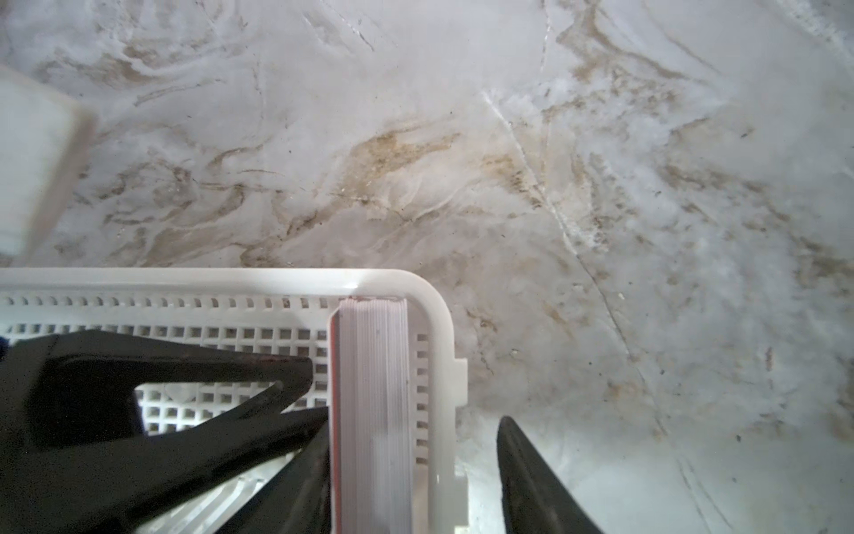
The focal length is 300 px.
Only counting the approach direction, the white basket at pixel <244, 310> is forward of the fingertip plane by 0.064 m.
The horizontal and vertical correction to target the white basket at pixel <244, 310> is 0.086 m to the left and 0.001 m up.
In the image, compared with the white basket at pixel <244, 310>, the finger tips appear lower.
